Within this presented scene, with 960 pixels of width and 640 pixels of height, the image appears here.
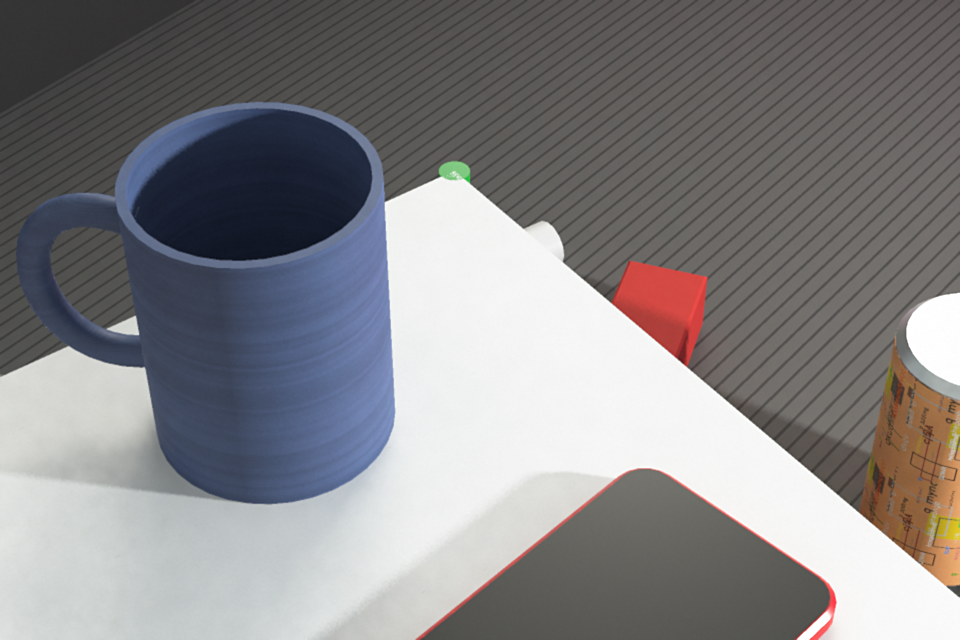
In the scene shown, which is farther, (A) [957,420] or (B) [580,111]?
(B) [580,111]

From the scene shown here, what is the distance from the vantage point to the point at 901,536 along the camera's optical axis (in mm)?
792

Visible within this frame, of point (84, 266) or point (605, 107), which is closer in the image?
point (84, 266)

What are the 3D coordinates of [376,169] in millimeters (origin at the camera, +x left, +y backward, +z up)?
(29, -505, 42)

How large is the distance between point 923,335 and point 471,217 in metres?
0.222

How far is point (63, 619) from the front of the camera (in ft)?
1.660

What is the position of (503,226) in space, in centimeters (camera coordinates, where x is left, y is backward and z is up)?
(-0.8, -63.1, 3.2)

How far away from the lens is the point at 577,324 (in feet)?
1.948

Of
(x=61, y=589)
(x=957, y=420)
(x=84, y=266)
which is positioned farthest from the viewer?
(x=84, y=266)

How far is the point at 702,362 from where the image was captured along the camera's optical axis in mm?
914

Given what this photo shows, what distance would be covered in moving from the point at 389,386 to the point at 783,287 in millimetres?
452

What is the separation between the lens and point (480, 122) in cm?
106.3

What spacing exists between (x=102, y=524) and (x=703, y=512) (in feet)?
0.572

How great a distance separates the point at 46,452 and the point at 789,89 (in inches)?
25.38

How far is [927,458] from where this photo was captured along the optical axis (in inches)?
29.75

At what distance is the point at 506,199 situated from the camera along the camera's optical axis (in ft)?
3.315

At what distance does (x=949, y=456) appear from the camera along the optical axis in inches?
29.49

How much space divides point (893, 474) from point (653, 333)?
15.0cm

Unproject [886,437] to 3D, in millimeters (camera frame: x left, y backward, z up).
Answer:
(-172, -774, -50)

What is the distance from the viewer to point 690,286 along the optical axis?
90.4 centimetres

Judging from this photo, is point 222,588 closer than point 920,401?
Yes

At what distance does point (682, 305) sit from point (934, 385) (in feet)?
0.606

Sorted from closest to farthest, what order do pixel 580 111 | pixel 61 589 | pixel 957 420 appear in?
pixel 61 589
pixel 957 420
pixel 580 111
